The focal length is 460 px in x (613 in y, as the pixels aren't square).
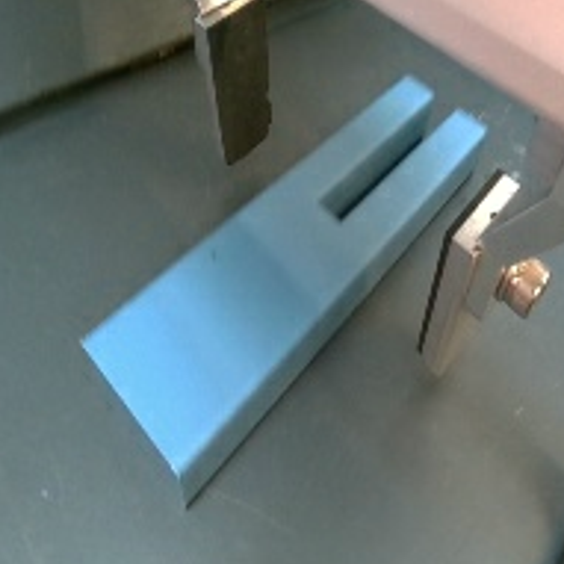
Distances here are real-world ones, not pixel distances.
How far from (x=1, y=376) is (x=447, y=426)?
0.411 feet

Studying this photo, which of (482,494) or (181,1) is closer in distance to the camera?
(482,494)

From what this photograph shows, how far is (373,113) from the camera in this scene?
179 mm

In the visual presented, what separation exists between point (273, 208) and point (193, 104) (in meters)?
0.074

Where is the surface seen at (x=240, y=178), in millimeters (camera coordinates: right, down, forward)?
(-15, -29, 178)

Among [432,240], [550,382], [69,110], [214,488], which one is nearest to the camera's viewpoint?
[214,488]

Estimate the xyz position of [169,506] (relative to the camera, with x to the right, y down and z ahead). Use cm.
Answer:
(-2.8, 4.2, 11.4)

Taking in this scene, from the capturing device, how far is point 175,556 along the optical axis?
108mm

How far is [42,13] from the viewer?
18.5cm

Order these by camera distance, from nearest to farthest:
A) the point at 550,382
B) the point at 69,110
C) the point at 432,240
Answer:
the point at 550,382 → the point at 432,240 → the point at 69,110

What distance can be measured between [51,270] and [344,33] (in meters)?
0.168

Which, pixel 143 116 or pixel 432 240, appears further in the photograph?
pixel 143 116

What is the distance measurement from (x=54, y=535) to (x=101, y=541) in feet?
0.037

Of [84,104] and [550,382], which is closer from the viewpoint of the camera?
[550,382]

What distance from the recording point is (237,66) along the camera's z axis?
14.2cm

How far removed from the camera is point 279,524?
0.112 meters

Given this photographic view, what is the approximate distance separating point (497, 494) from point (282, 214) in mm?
87

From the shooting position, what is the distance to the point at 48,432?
123 mm

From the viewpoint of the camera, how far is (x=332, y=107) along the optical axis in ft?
0.676

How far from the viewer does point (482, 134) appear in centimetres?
17.6

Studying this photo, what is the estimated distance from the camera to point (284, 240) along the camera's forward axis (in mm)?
141

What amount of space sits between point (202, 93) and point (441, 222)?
0.110 m

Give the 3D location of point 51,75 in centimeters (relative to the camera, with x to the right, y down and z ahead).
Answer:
(-8.9, -6.0, 18.7)
